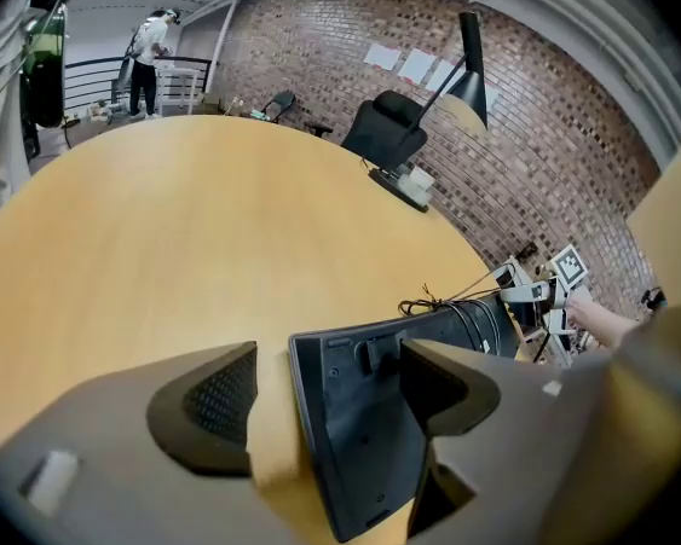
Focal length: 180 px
Next: depth of the spot at 266,102 minus depth of the spot at 232,208. Give it in centimeters. Roughly is fine. Close to 157 centimetres.
what depth is the spot at 399,111 at
Give it in centimeters. Roughly is fine. 89 centimetres.
Where along the depth axis is the spot at 473,210, counting from the camera (centimeters)? Roughly is fine. It's 123 centimetres away.
Tell me the distance from the camera to the spot at 359,312. Give it in centimeters. Roughly is fine. It's 17 centimetres away.
distance from camera to the spot at 482,238 (centimeters)? Roughly is fine. 128 centimetres, roughly.
